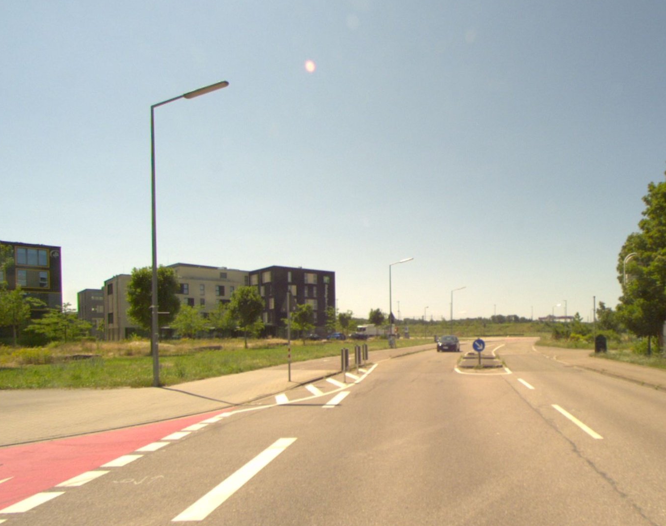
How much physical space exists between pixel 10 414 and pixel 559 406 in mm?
12023

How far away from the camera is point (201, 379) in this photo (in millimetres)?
16132

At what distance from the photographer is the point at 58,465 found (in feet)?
22.0

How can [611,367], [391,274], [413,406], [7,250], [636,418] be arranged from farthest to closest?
[391,274] → [7,250] → [611,367] → [413,406] → [636,418]

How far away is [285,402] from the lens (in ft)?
37.8

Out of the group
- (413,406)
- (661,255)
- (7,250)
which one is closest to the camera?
(413,406)

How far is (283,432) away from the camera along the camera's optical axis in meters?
7.87

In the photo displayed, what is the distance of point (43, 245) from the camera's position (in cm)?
8363

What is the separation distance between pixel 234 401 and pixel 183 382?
4.25 meters

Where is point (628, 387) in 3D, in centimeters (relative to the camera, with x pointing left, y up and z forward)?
(-857, -350, 1114)

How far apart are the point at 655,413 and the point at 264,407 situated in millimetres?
8682

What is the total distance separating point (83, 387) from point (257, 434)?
9.60 m

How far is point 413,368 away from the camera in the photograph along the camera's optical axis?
2038 centimetres

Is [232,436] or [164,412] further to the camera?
[164,412]

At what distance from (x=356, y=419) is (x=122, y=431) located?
4.26 m

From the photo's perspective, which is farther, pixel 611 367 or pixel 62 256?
pixel 62 256

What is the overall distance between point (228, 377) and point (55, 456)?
33.9 ft

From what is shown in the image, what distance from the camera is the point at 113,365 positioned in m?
26.8

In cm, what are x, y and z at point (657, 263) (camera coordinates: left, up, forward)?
(-1368, 18, 1670)

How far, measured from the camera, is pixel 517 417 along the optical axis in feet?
25.2

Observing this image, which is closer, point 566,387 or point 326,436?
point 326,436

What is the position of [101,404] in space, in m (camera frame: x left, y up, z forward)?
(5.42, -3.54, 12.00)

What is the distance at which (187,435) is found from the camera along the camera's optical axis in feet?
26.0
